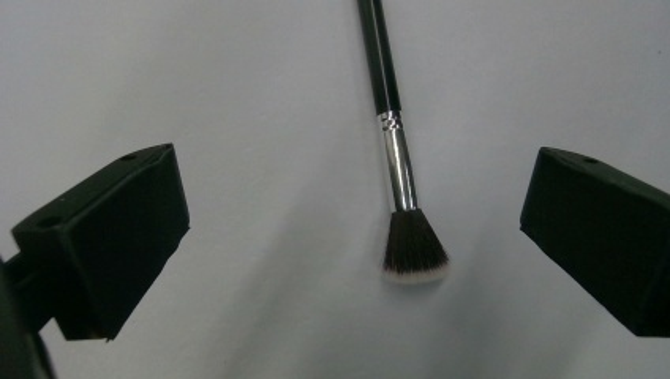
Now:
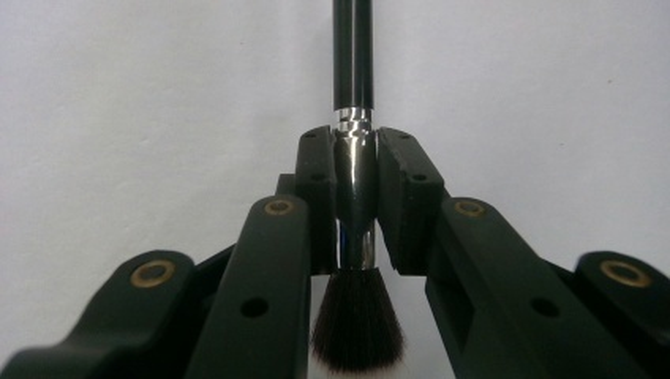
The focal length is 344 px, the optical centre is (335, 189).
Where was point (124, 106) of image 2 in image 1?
[246, 90]
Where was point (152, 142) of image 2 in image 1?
[268, 117]
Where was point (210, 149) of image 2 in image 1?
[312, 121]
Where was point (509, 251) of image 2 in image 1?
on the gripper
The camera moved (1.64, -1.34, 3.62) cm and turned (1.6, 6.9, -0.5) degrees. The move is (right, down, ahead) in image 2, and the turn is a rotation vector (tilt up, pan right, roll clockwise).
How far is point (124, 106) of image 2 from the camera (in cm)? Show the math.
Match in image 1: (246, 90)
Lens distortion: small
With the camera's turn undone = (246, 90) rotated by (-1.6, -6.9, 0.5) degrees = (202, 96)
Parallax in x = 202 - 124 = 78 px
Pixels from centre = 202 - 335 = -133 px
Depth = (focal length * move right - pixels from centre * move ahead) / parallax = (344 * 1.64 - (-133) * 3.62) / 78 = (564.16 - (-481.46)) / 78 = 1045.62 / 78 = 13.4 cm
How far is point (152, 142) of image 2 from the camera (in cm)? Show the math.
Match in image 1: (268, 117)
Lens distortion: small
With the camera's turn undone = (268, 117) rotated by (-1.6, -6.9, 0.5) degrees = (225, 124)
Parallax in x = 225 - 152 = 73 px
Pixels from centre = 225 - 335 = -110 px
Depth = (focal length * move right - pixels from centre * move ahead) / parallax = (344 * 1.64 - (-110) * 3.62) / 73 = (564.16 - (-398.2)) / 73 = 962.36 / 73 = 13.2 cm
